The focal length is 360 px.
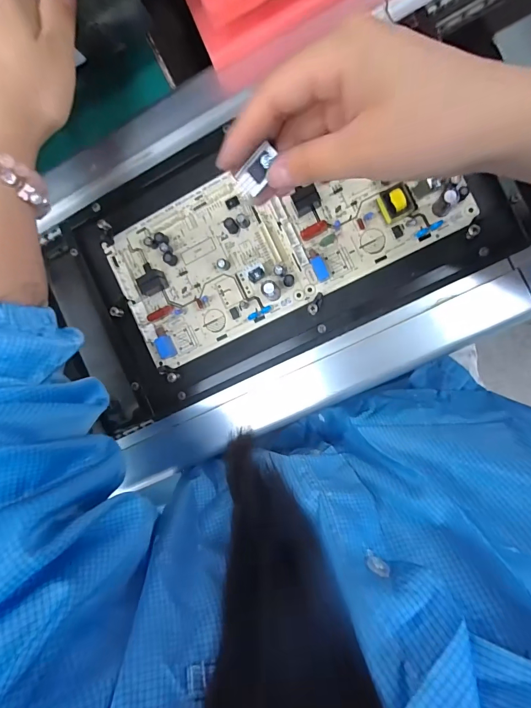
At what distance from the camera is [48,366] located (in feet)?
0.681

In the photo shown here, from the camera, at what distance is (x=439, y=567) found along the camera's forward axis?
18.4 cm

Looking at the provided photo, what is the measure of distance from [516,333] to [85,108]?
1033mm

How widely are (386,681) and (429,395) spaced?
0.704 feet

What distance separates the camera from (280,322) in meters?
0.304

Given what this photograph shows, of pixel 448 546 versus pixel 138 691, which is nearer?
pixel 138 691

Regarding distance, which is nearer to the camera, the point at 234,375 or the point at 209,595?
the point at 209,595

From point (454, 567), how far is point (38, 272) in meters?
0.289

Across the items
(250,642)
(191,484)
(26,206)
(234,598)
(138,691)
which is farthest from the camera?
(191,484)

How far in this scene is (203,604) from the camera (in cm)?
19.2

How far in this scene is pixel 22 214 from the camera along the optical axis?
8.45 inches

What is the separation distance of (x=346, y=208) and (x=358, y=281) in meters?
0.059

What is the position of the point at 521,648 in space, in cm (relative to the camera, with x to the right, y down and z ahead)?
(10.8, 12.4, 15.0)

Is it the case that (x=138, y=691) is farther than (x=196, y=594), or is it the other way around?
(x=196, y=594)

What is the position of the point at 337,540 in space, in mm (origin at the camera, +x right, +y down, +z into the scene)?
(38, 99, 189)

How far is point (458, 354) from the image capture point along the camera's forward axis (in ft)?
1.554

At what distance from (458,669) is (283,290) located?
24.4 cm

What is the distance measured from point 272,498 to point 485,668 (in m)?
0.127

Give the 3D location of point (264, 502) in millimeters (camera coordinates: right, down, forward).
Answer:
(-1, 97, 233)

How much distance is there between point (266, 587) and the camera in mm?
187

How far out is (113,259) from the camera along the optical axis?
322 mm

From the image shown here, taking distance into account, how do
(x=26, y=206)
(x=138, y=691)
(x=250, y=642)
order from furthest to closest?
(x=26, y=206) → (x=250, y=642) → (x=138, y=691)

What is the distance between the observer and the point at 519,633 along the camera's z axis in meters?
0.154
